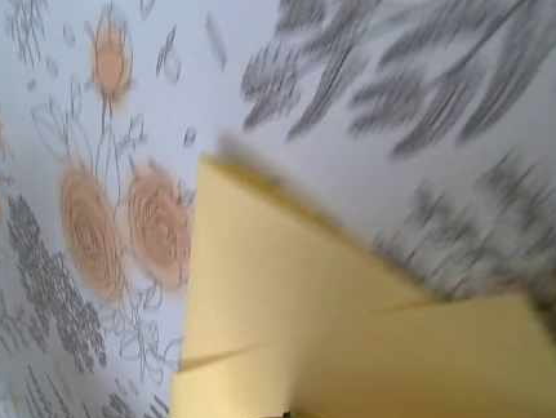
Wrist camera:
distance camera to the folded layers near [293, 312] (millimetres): 83
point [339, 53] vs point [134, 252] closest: point [339, 53]
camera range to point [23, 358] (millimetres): 251
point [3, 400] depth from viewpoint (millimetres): 329
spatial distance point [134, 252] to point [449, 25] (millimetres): 94
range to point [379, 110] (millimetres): 65
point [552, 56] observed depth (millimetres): 49
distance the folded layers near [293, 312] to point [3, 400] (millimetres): 328
